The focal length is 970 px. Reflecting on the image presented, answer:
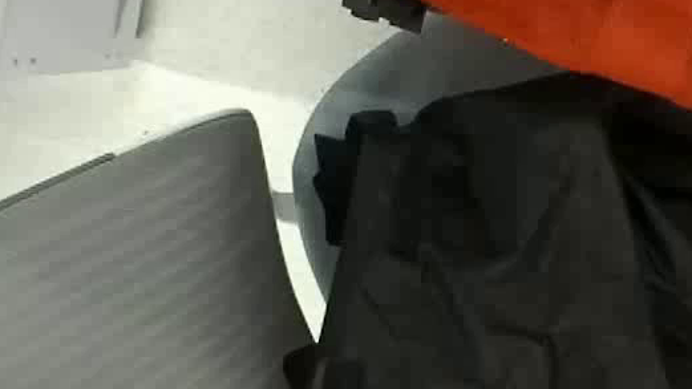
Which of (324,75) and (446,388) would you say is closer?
(446,388)

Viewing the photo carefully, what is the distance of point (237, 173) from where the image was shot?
2.447 feet

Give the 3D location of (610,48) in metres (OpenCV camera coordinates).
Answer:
(0.147, -0.081, 0.538)

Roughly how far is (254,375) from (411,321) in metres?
0.183

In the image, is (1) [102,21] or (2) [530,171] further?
(1) [102,21]

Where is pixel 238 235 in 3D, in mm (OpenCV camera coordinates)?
(-81, 32, 761)

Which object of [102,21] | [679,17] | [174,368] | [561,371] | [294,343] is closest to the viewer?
[679,17]

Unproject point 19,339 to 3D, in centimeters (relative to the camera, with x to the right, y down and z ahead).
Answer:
(-19.5, 8.8, 60.8)

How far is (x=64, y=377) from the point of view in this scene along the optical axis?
2.078 ft

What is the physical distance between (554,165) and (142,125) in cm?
101.7

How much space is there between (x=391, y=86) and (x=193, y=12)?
2.322ft

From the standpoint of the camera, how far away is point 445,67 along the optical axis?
811 millimetres

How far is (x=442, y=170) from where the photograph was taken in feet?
2.264

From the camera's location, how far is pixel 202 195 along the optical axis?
28.08 inches

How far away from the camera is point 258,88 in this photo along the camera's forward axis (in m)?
1.474

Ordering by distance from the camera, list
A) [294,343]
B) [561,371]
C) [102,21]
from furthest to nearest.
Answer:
[102,21], [294,343], [561,371]

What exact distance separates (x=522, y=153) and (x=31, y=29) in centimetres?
77.6

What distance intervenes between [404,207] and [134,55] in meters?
0.919

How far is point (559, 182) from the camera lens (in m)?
0.619

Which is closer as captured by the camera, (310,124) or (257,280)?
(257,280)

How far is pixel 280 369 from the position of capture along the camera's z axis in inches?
31.63

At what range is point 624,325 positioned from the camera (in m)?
0.605

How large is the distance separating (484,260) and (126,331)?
0.246 metres
